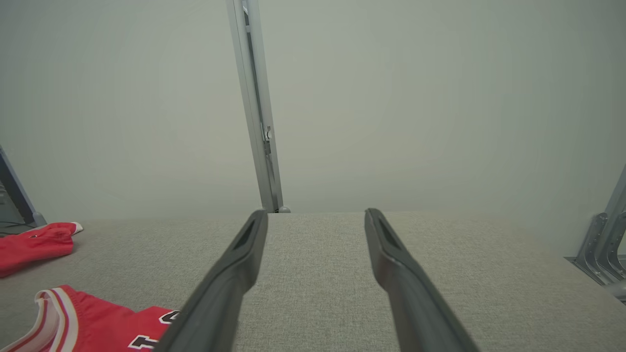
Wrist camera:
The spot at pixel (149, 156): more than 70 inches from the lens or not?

no

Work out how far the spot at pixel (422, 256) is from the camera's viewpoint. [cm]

32.4 centimetres

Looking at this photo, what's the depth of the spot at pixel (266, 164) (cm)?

74.8 centimetres

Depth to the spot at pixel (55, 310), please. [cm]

21.3 centimetres

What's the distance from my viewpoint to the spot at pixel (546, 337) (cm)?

21.4 centimetres

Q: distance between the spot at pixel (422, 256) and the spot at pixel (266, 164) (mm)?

545 millimetres

